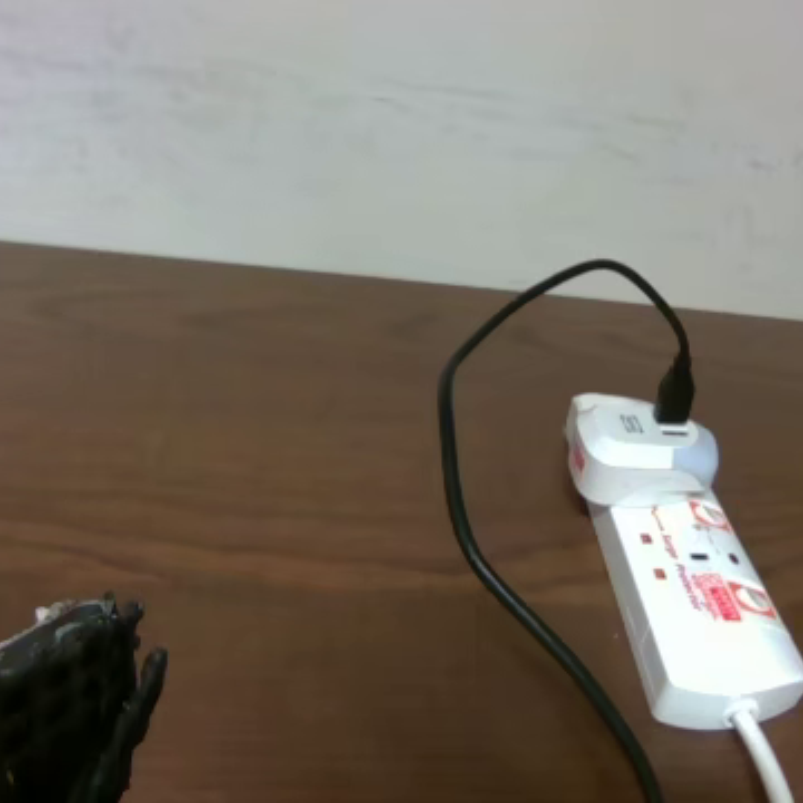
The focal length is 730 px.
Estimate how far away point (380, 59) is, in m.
0.52
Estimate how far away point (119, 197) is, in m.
0.56
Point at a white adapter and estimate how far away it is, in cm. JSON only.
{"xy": [721, 665], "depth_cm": 27.1}
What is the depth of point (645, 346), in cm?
55.3
